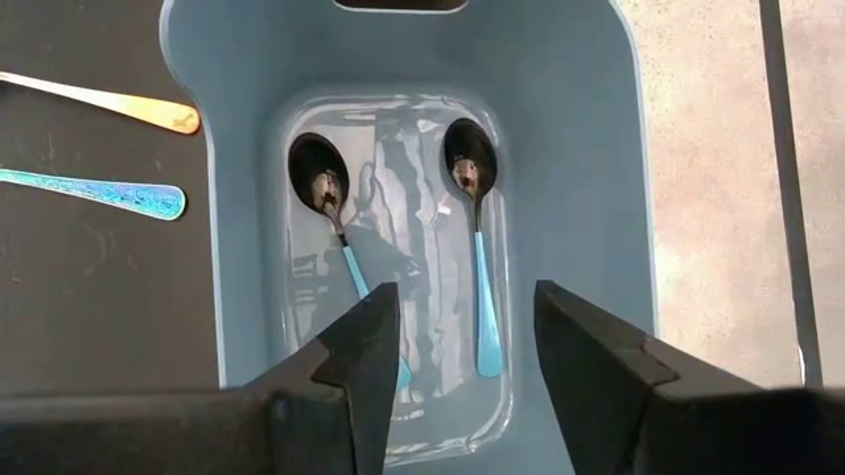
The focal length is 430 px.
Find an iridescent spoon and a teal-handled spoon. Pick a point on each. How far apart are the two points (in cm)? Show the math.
Iridescent spoon: at (468, 147), depth ≈ 27.8 cm
Teal-handled spoon: at (314, 166), depth ≈ 26.4 cm
Gap across the image ≈ 9.7 cm
Depth gap = 27.8 − 26.4 = 1.4 cm
Distance = √(gap across the image² + depth gap²) = √(9.7² + 1.4²) = 9.8 cm
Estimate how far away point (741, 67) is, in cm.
32.9
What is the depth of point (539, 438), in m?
0.259
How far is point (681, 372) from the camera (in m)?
0.064
